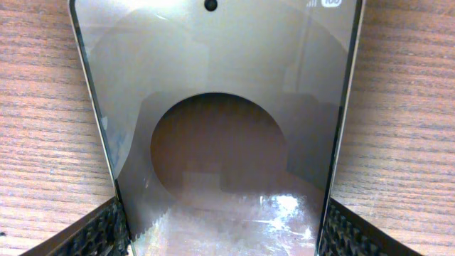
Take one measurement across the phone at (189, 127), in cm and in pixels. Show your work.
Actual size: about 8.4 cm
Edge pixels: (98, 127), (343, 127)
Size in pixels = 343 - 98 = 245 px
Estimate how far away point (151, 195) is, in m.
0.083
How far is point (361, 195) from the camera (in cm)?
9.2
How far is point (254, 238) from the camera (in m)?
0.087
